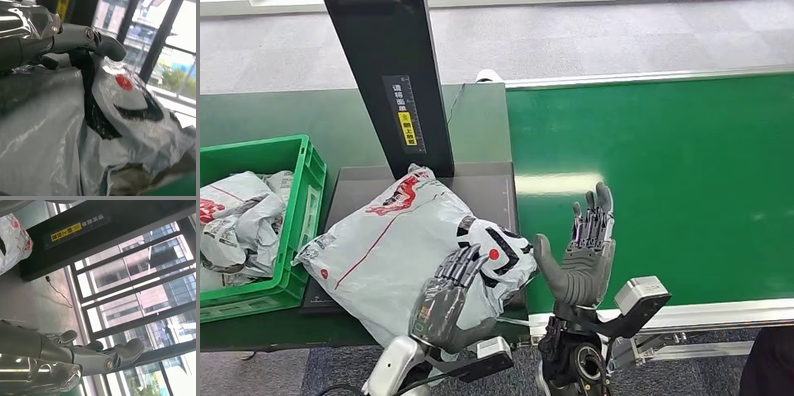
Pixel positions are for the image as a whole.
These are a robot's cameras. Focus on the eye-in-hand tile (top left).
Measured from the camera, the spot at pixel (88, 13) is 38.6 cm away.
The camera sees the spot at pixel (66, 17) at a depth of 38.8 cm.
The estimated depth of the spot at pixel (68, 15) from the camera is 38.5 cm.
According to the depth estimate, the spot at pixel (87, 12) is 38.6 cm from the camera.
